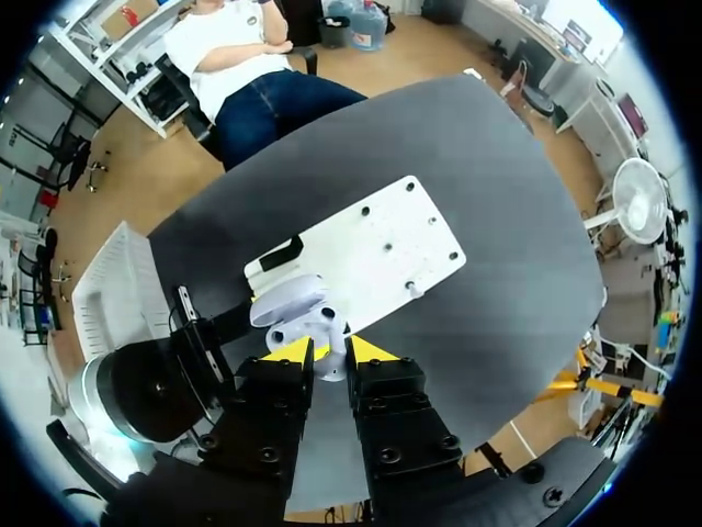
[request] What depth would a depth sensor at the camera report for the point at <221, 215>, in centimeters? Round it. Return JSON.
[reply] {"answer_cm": 35}
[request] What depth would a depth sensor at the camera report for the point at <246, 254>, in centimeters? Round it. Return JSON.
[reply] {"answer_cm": 34}
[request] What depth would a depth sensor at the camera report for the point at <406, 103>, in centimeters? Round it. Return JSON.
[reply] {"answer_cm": 37}
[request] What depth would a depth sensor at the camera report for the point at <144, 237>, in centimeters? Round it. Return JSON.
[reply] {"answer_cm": 35}
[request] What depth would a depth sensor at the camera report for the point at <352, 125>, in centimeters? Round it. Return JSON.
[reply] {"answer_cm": 36}
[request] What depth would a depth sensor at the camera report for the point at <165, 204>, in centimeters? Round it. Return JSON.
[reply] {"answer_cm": 125}
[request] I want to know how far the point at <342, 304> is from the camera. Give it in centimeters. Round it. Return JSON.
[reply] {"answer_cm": 31}
